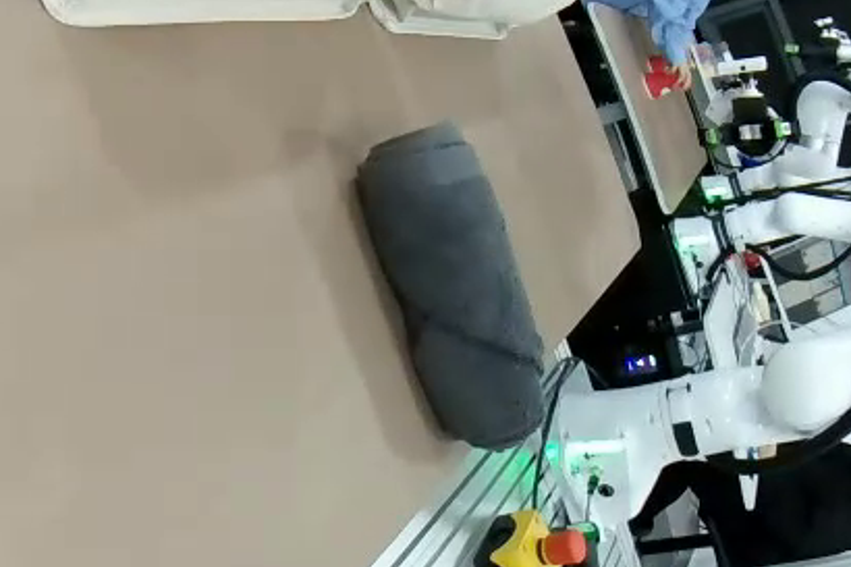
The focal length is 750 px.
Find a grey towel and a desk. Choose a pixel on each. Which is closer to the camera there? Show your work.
Grey towel: at (453, 281), depth: about 44.4 cm
Desk: at (5, 343), depth: about 26.1 cm
Depths: 26.1 < 44.4
Closer to the camera: desk
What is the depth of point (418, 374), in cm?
48.6
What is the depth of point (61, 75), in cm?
29.7
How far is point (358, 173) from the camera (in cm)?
45.6
